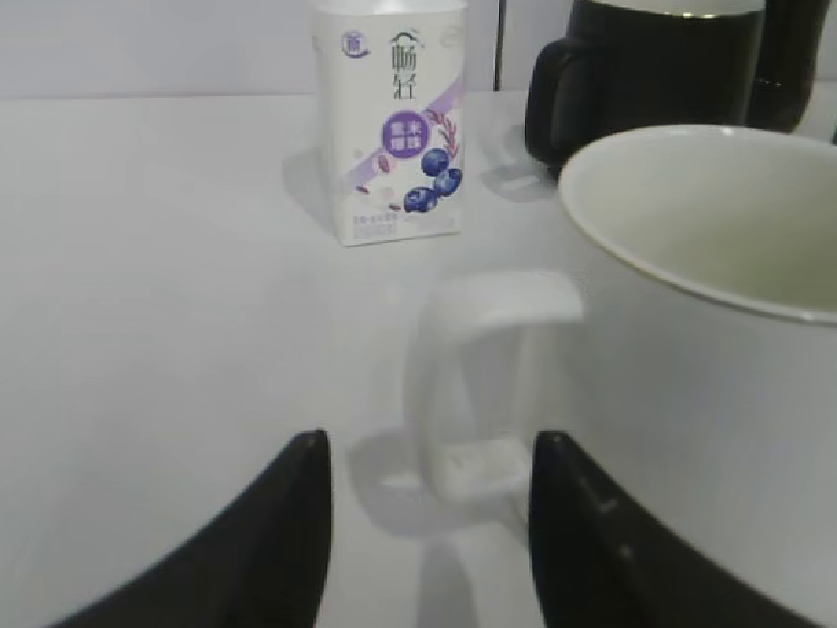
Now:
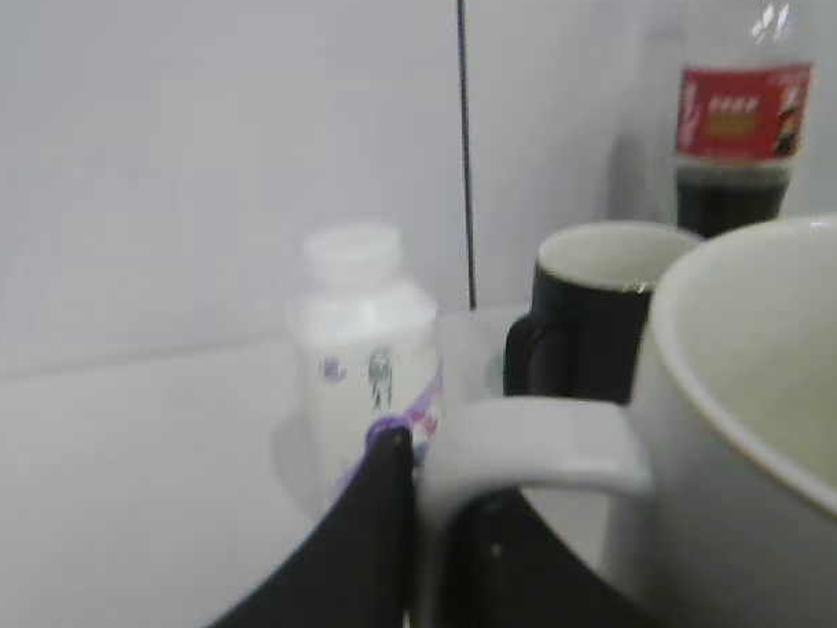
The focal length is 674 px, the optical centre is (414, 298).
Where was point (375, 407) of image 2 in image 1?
[396, 96]
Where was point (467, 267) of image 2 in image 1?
[498, 41]
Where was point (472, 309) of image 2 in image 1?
[496, 90]
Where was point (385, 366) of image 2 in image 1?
[410, 52]
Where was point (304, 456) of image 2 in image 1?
[316, 183]
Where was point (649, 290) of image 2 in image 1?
[694, 15]
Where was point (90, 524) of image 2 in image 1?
[102, 212]
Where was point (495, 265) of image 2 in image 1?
[527, 43]
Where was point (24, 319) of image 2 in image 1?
[36, 38]
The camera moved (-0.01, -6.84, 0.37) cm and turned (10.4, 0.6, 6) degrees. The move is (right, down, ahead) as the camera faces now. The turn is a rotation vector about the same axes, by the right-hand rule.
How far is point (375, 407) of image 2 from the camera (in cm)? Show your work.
In image 1: (396, 96)
Lens distortion: small
Corrected for the turn = (396, 96) rotated by (-10.4, -0.6, -6) degrees = (376, 227)
Shift in y = 227 − 407 = -180 px
Pixels from centre = 227 − 298 = -71 px
Depth = (focal length × move down − pixels from centre × move ahead) ÷ shift = (674 × (-6.84) − (-71) × 0.37) ÷ (-180) = (-4610.16 − (-26.27)) ÷ (-180) = -4583.89 ÷ (-180) = 25.5 cm
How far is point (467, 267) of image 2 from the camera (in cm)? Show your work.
In image 1: (498, 41)
Lens distortion: small
Corrected for the turn = (498, 41) rotated by (-10.4, -0.6, -6) degrees = (467, 167)
Shift in y = 167 − 267 = -100 px
Pixels from centre = 167 − 298 = -131 px
Depth = (focal length × move down − pixels from centre × move ahead) ÷ shift = (674 × (-6.84) − (-131) × 0.37) ÷ (-100) = (-4610.16 − (-48.47)) ÷ (-100) = -4561.69 ÷ (-100) = 45.6 cm
